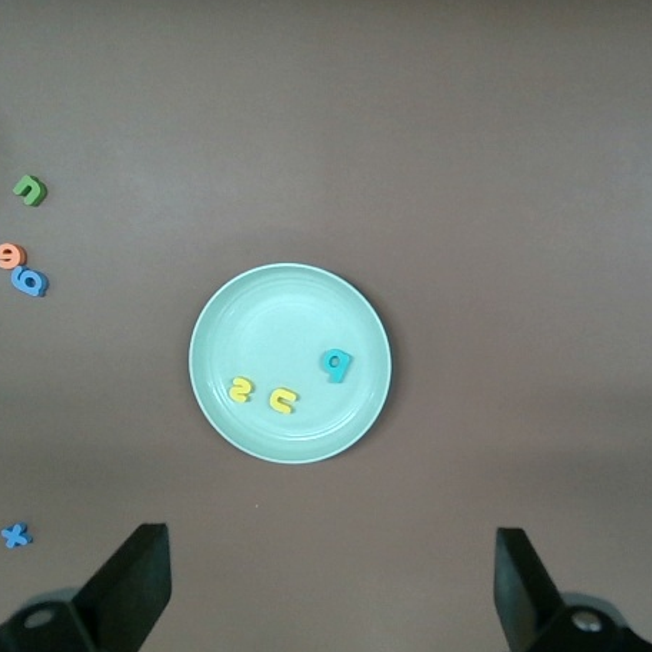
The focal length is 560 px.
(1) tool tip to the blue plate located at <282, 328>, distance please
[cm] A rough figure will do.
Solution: 40 centimetres.
